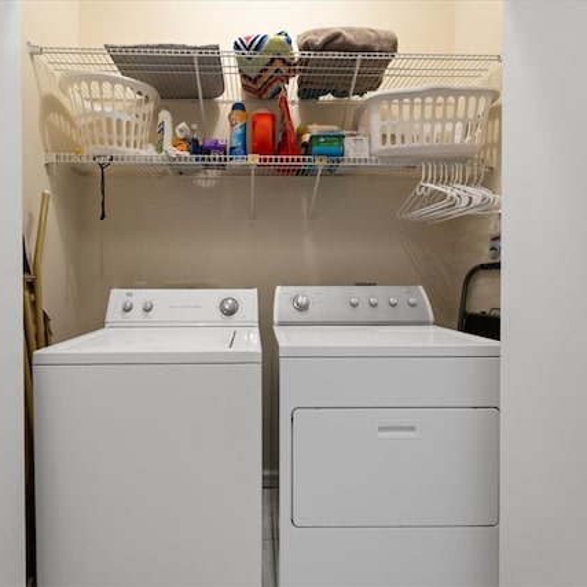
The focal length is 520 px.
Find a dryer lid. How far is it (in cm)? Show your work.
Location: (381, 342)
Endpoints: (277, 337), (499, 345)
Size in the image = √((499 − 277)² + (345 − 337)²) = 222 px
Actual size ≈ 71.7 cm
Distance from the camera = focal length × actual size ÷ size in the image = 520 × 71.7 ÷ 222 = 167.9 cm
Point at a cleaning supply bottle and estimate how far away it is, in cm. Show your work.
Location: (237, 129)
Endpoints: (237, 156), (238, 102)
Size in the image = √((238 − 237)² + (156 − 102)²) = 54 px
Actual size ≈ 22.5 cm
Distance from the camera = focal length × actual size ÷ size in the image = 520 × 22.5 ÷ 54 = 216.7 cm
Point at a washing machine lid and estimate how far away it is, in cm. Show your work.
Location: (157, 345)
Endpoints: (33, 356), (259, 342)
Size in the image = √((259 − 33)² + (356 − 342)²) = 226 px
Actual size ≈ 72.1 cm
Distance from the camera = focal length × actual size ÷ size in the image = 520 × 72.1 ÷ 226 = 165.9 cm
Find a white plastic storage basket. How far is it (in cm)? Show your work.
Location: (426, 121)
Endpoints: (355, 125), (487, 117)
Size in the image = √((487 − 355)² + (125 − 117)²) = 132 px
Actual size ≈ 51.7 cm
Distance from the camera = focal length × actual size ÷ size in the image = 520 × 51.7 ÷ 132 = 203.7 cm
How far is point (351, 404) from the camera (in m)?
1.587
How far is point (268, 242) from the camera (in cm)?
251.6
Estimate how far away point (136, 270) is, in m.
2.488
